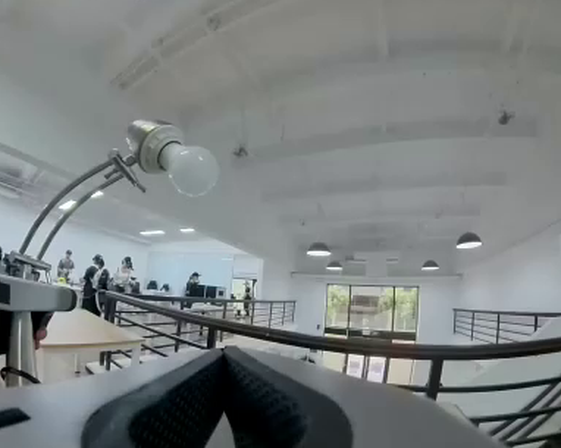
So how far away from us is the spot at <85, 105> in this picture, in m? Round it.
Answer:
1.9 m
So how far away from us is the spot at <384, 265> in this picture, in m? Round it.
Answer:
6.9 m
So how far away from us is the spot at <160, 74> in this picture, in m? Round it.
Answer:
2.3 m
